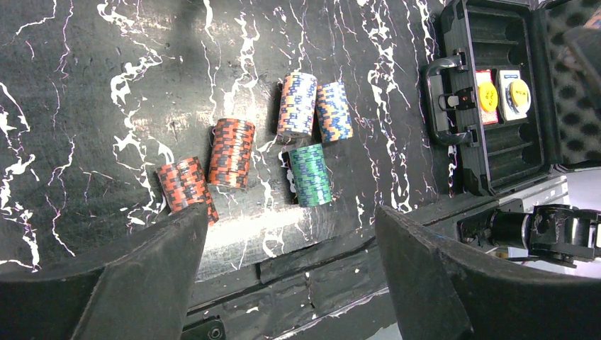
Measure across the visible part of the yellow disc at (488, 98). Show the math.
True size: about 5.0 cm
Opposite edges: (488, 81), (488, 111)
Size in the image = 111 - 81 = 30 px
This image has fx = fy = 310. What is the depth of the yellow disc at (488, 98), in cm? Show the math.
Depth = focal length * true size / size in the image = 310 * 5.0 / 30 = 51.7 cm
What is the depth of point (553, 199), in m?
0.678
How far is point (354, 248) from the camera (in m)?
0.424
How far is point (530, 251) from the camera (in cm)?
47.3
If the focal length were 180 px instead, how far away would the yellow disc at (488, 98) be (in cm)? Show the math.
Depth = focal length * true size / size in the image = 180 * 5.0 / 30 = 30.0 cm
